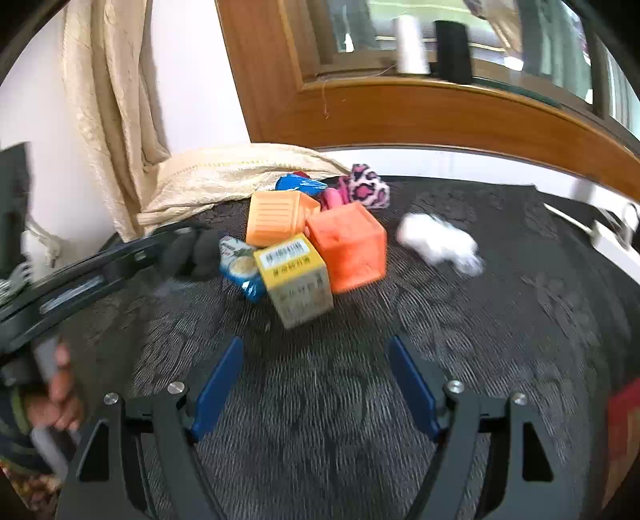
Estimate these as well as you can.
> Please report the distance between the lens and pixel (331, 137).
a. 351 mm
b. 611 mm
a.
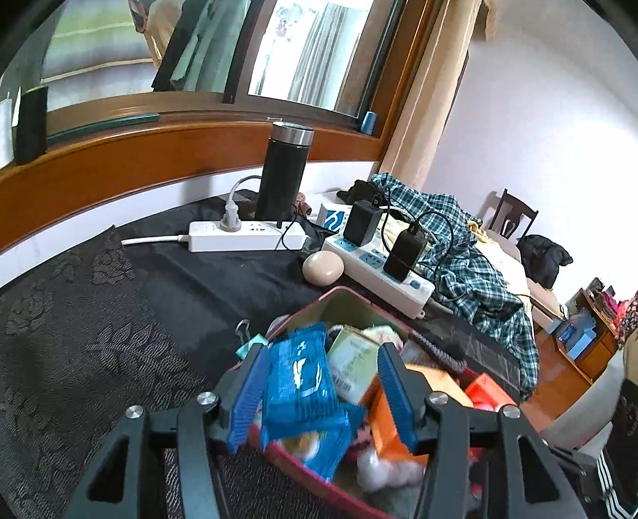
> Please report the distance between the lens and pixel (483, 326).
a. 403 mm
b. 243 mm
a.
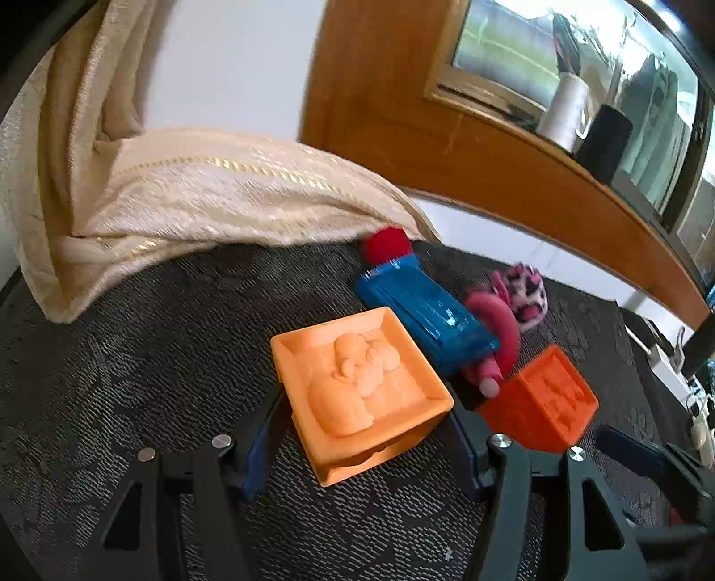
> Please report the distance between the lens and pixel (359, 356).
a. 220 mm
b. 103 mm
b.
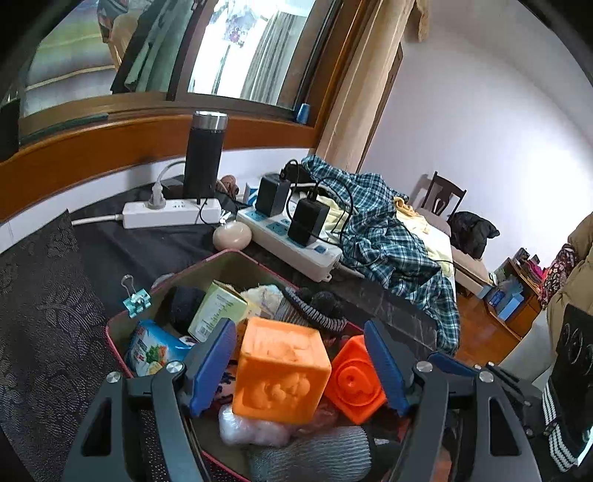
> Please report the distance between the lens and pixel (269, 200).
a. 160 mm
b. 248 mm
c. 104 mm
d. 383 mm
d.
